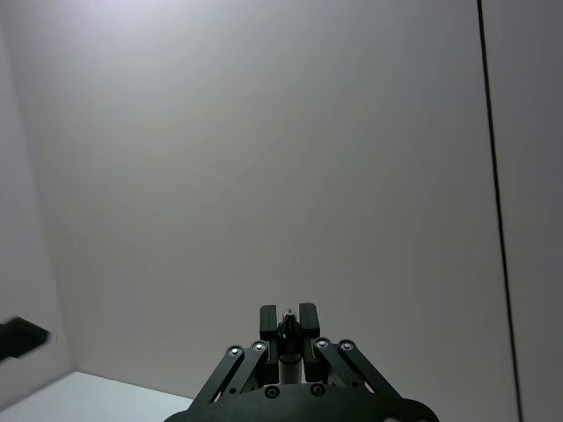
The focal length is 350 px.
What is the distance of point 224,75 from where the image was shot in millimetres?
566

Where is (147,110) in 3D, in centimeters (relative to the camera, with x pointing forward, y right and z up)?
(66.0, -25.4, 19.4)

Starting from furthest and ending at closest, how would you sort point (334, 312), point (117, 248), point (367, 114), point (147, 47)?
point (117, 248)
point (147, 47)
point (334, 312)
point (367, 114)

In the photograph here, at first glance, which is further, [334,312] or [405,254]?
[334,312]

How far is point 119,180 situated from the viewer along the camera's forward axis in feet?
2.441

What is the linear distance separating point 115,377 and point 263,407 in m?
0.943

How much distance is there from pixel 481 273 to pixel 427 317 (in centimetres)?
9.3

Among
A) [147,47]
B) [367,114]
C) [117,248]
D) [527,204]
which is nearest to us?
[527,204]

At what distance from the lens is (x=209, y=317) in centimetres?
68.3

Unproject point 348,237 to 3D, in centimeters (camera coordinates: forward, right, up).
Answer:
(50.6, 10.0, -3.9)

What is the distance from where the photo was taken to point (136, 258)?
76.4 cm

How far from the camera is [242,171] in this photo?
1.918 ft

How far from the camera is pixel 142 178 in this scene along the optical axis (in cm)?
70.5

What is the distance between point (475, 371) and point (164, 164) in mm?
603

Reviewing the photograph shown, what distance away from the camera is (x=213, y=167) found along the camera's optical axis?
612 millimetres

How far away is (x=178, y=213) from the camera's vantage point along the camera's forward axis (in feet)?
2.212

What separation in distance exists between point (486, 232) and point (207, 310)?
1.659 feet

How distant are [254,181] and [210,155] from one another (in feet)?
0.327

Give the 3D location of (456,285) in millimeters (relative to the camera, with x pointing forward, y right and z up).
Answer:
(435, 222, -94)

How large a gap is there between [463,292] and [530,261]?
0.083 metres

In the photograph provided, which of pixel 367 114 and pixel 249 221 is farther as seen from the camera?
pixel 249 221

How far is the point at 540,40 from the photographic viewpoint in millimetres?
343

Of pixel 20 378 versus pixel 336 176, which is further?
pixel 20 378
